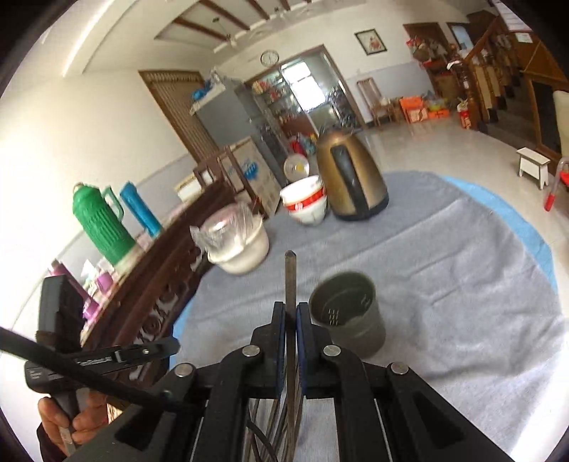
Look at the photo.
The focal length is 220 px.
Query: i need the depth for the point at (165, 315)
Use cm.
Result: 55.3 centimeters.
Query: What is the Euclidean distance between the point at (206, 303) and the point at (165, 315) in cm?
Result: 14.3 centimeters.
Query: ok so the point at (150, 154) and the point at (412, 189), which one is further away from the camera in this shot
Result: The point at (150, 154).
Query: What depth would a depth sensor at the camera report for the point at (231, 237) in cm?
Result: 51.5 centimeters.
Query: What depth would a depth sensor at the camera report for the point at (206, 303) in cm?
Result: 55.7 centimeters.
